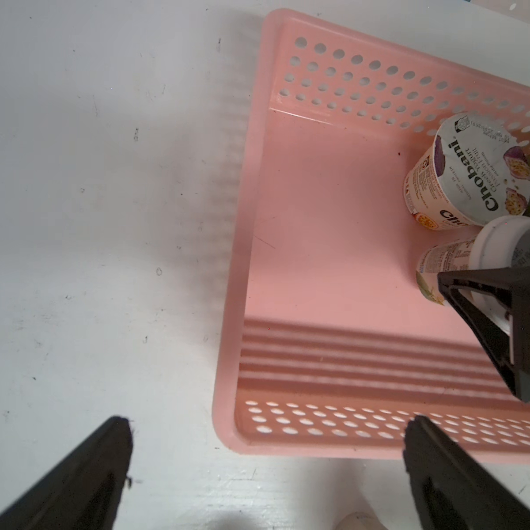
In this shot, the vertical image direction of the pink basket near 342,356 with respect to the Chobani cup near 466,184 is down.
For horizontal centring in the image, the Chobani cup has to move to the left.
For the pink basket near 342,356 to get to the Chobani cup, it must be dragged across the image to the right.
